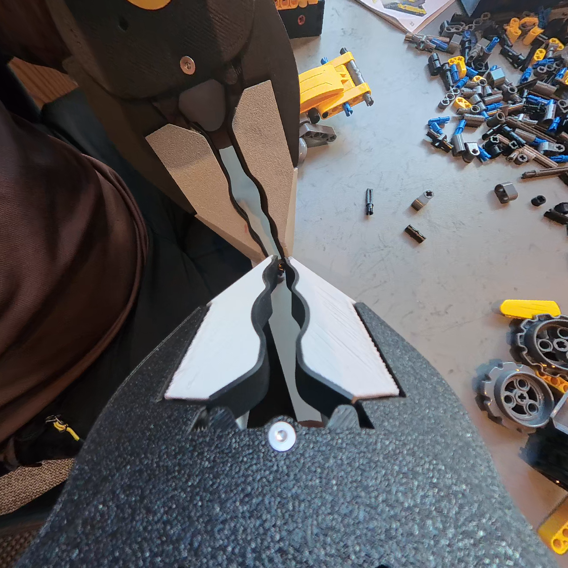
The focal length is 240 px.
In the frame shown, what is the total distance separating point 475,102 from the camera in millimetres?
202

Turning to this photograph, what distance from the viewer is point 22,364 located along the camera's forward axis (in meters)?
0.187

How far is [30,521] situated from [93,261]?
18.3cm

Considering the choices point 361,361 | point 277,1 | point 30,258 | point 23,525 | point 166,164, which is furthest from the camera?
point 277,1

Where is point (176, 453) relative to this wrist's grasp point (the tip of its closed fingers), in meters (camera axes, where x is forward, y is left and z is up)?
(-0.104, 0.022, -0.049)

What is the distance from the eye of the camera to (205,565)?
0.119 ft

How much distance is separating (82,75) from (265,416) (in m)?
0.196

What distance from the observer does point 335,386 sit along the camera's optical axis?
6.6 cm

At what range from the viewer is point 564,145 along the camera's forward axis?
190 millimetres

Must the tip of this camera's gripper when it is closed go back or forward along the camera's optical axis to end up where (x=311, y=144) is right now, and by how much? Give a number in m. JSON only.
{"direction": "forward", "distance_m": 0.049}

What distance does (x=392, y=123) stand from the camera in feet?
0.677

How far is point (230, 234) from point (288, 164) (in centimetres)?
5.1

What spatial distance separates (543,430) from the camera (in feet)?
0.479

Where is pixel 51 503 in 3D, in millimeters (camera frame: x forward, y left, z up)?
(257, 250, -236)

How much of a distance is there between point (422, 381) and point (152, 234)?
0.341m

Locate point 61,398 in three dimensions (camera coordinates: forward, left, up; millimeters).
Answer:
(237, 221, -115)

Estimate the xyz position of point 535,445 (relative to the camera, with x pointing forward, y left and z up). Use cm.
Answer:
(14.8, -15.6, -10.0)

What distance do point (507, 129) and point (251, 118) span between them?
0.218 meters

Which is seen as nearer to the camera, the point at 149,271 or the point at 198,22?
the point at 198,22

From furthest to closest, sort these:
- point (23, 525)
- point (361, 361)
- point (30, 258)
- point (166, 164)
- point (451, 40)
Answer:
point (451, 40), point (30, 258), point (23, 525), point (166, 164), point (361, 361)

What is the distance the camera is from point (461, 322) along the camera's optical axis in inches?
6.54

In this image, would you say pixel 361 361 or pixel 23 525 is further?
pixel 23 525

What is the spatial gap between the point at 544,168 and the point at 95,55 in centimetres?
30.1

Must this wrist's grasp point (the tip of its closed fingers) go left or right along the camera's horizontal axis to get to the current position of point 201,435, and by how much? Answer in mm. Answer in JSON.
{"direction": "left", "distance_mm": 17}

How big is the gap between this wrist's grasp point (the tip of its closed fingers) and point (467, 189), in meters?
0.163

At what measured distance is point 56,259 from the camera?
0.191 meters

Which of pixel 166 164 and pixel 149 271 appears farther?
pixel 149 271
